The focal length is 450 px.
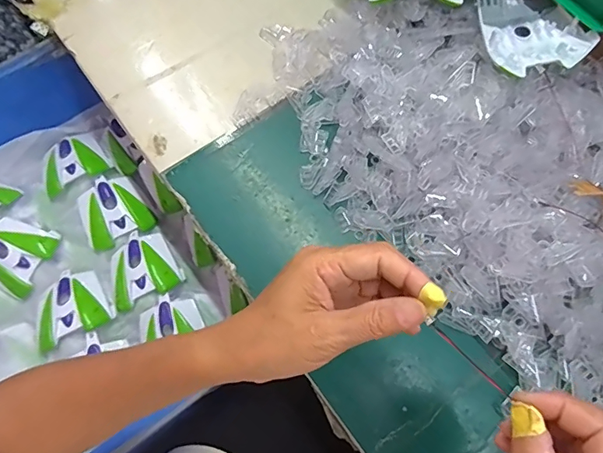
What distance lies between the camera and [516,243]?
1.220ft

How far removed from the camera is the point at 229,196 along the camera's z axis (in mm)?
465

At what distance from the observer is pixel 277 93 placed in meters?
0.502

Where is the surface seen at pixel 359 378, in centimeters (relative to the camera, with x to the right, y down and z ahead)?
(5.3, 13.7, 40.9)

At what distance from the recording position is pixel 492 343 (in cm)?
40.5

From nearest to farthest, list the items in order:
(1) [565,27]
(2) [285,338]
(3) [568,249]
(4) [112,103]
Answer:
(2) [285,338] < (3) [568,249] < (1) [565,27] < (4) [112,103]

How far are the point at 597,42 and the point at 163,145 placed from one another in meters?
0.438

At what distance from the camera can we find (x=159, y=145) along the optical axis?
0.487 metres

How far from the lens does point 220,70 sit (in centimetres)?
51.7

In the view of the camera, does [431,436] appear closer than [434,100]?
Yes

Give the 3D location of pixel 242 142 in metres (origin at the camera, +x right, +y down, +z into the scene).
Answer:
(-0.062, -0.090, 0.488)

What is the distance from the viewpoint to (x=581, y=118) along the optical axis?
40.1 centimetres

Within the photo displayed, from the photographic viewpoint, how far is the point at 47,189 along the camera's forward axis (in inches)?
26.50

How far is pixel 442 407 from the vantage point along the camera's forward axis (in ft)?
1.286

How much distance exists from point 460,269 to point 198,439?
0.356m

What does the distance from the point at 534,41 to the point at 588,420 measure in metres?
0.367

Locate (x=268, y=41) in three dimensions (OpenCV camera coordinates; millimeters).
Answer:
(-37, -214, 525)

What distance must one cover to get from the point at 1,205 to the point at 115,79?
287mm

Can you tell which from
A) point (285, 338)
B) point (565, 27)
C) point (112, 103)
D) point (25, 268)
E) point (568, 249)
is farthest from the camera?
point (25, 268)

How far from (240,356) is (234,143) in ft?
0.938

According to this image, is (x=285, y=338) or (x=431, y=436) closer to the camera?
(x=285, y=338)

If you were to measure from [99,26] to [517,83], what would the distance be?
46.6cm

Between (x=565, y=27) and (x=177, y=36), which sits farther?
(x=177, y=36)
